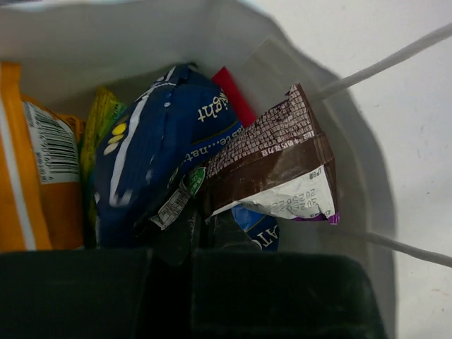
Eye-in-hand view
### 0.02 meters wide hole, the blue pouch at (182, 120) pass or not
no

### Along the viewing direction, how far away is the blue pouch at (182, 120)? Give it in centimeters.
13

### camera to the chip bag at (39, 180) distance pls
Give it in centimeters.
12

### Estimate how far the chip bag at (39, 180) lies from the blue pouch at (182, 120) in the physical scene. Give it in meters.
0.07

